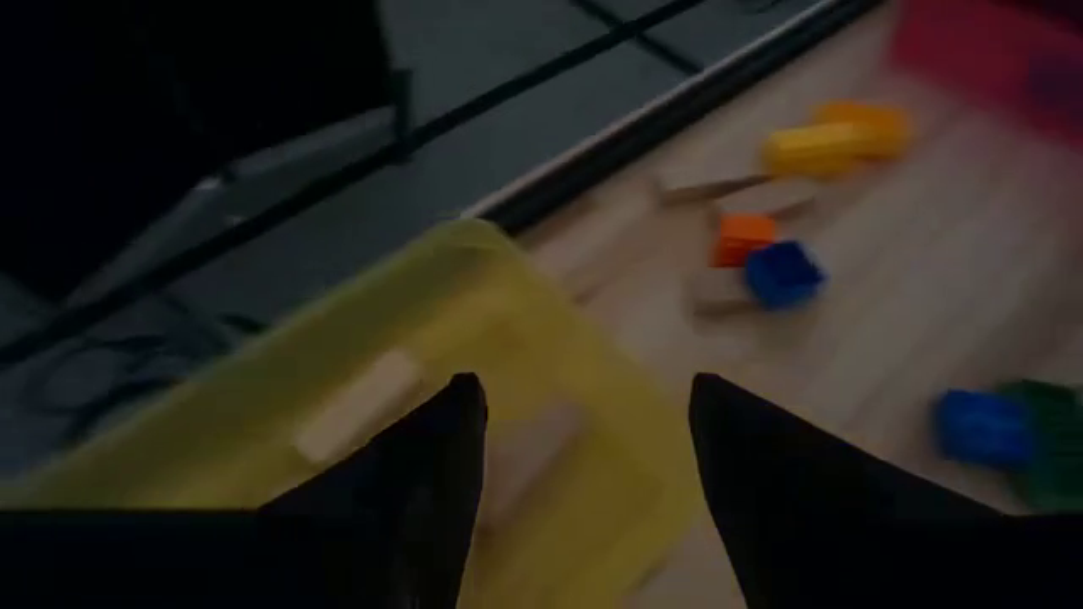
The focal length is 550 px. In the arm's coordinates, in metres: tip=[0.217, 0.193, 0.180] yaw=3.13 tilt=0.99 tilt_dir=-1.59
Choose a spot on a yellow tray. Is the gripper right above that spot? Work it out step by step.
Yellow tray: pixel (457, 303)
Where the gripper would land: (560, 582)
Gap right in the image ≈ -0.060 m
Gap up in the image ≈ 0.148 m
Image right, in the arm's axes = (cos(yaw), sin(yaw)) = (cos(3.13), sin(3.13)) = (-1.000, 0.012)
Image up, in the arm's axes = (-sin(yaw), cos(yaw)) = (-0.012, -1.000)
Move = gap right × image right + gap up × image up = -0.060 × (-1.000, 0.012) + 0.148 × (-0.012, -1.000) = (0.058, -0.149) m
Goal = tip + move = (0.217, 0.193) + (0.058, -0.149) = (0.275, 0.044) m
Length of the move = √(0.058² + (-0.149)²) = 0.160 m
Lined up (within 0.02 m)? 0.160 ≥ 0.02, so no
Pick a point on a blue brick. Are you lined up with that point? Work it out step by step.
Blue brick: pixel (984, 425)
Where the gripper would land: (560, 582)
Gap right in the image ≈ 0.218 m
Gap up in the image ≈ 0.070 m
Image right, in the arm's axes = (cos(yaw), sin(yaw)) = (cos(3.13), sin(3.13)) = (-1.000, 0.012)
Image up, in the arm's axes = (-sin(yaw), cos(yaw)) = (-0.012, -1.000)
Move = gap right × image right + gap up × image up = 0.218 × (-1.000, 0.012) + 0.070 × (-0.012, -1.000) = (-0.219, -0.067) m
Goal = tip + move = (0.217, 0.193) + (-0.219, -0.067) = (-0.002, 0.126) m
Length of the move = √((-0.219)² + (-0.067)²) = 0.229 m
Lined up (within 0.02 m)? 0.229 ≥ 0.02, so no
